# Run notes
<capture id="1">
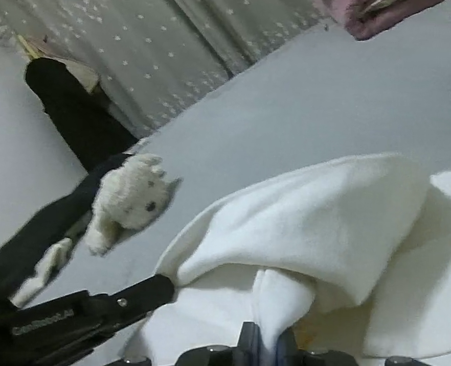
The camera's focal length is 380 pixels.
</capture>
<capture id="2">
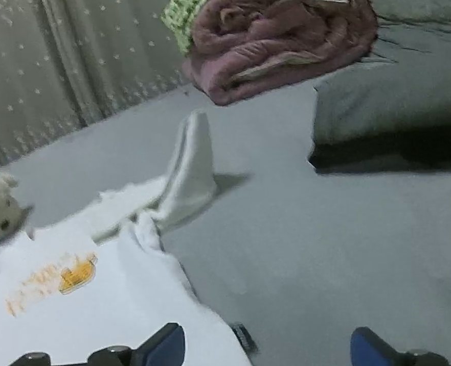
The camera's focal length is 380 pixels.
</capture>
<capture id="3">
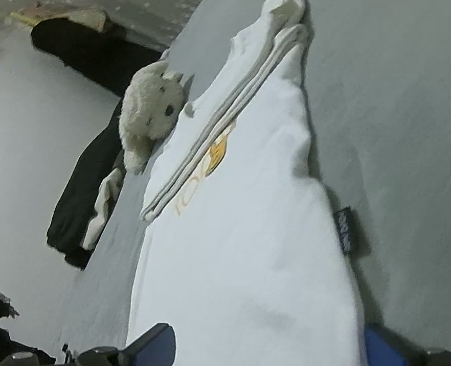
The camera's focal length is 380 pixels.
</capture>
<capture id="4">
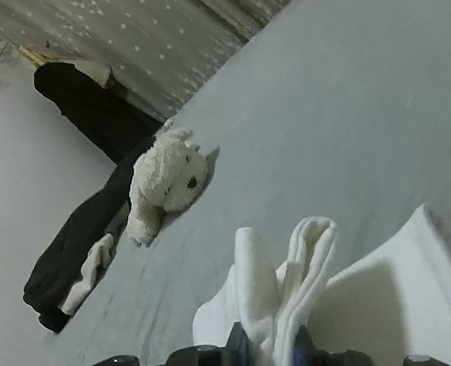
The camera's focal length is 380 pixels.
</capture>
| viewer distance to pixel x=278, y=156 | 18 in |
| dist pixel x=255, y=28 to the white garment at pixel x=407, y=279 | 87 in |
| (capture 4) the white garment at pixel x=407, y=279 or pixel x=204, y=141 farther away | Pixel x=204, y=141 |
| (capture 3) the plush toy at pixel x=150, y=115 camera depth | 27 in |
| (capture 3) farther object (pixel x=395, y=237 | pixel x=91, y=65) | Pixel x=91, y=65 |
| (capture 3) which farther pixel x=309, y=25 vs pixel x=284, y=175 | Pixel x=309, y=25 |
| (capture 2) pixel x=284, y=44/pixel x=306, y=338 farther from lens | Pixel x=284, y=44 |
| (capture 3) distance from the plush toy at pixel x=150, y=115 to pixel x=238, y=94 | 14 in |
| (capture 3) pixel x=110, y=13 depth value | 92 in |
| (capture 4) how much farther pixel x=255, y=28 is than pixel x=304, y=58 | 58 in |
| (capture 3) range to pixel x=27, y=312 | 66 in |
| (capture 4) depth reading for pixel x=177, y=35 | 89 in |
